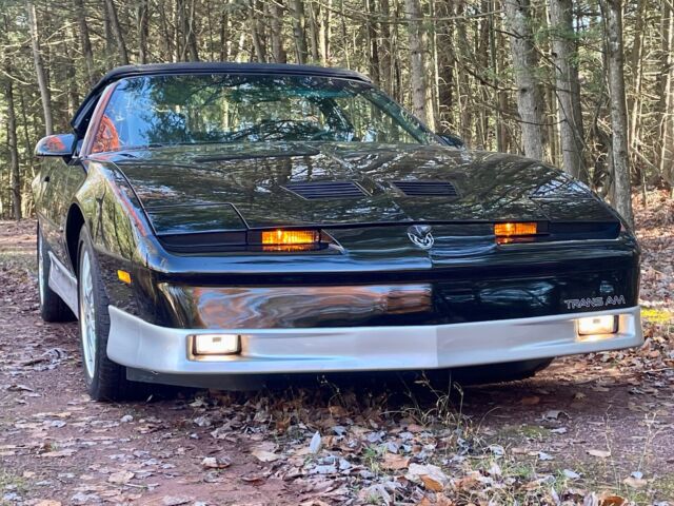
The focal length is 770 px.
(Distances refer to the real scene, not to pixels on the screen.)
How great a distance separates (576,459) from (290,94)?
2.81 meters

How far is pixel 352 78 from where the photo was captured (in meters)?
5.14

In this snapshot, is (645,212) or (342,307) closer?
(342,307)

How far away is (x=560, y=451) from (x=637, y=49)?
50.3 feet

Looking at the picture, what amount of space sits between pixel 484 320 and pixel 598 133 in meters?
6.53

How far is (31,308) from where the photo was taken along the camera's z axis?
271 inches

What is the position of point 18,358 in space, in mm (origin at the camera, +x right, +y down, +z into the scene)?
(-2017, 670, 4855)

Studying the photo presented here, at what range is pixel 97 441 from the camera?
326 centimetres

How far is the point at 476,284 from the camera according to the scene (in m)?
3.01

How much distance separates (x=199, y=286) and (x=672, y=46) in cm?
1553

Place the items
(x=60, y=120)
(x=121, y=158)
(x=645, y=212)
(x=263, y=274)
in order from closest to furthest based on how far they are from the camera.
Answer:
(x=263, y=274) → (x=121, y=158) → (x=645, y=212) → (x=60, y=120)

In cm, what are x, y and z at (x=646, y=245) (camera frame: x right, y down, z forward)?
(415, -11, 1030)

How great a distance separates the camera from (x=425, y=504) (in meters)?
2.38

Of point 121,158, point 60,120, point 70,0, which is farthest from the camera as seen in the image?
point 60,120

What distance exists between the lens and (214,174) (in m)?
3.46

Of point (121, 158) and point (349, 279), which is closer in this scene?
point (349, 279)

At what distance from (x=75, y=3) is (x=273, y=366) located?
17.8 metres

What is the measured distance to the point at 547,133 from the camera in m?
20.4

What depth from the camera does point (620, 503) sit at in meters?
2.31

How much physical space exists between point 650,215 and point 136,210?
42.1ft

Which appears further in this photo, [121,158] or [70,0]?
[70,0]

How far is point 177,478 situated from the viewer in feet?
9.18

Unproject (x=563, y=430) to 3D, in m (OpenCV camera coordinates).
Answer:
(0.93, 0.73, 3.14)
